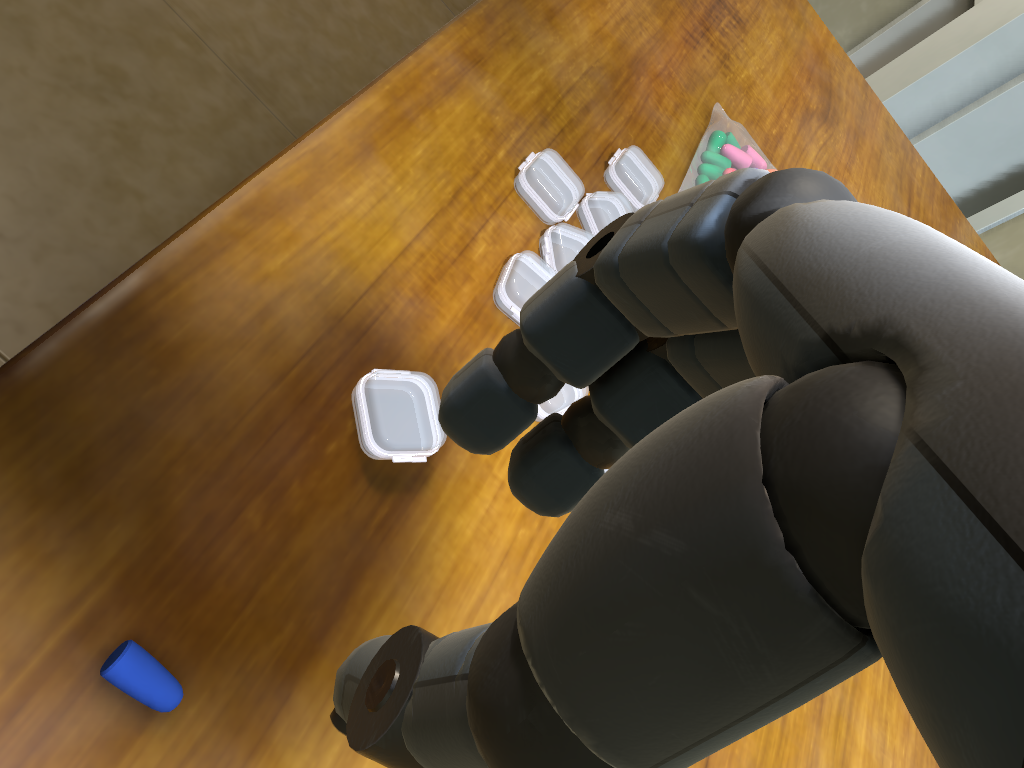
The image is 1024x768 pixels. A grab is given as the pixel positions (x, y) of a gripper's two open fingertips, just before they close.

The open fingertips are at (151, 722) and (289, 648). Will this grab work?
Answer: No

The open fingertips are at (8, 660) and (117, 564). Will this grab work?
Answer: No

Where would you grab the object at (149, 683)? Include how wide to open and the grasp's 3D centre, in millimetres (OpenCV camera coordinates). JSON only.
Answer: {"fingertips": [[104, 736], [173, 627]], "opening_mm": 35, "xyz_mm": [-110, 88, 258]}

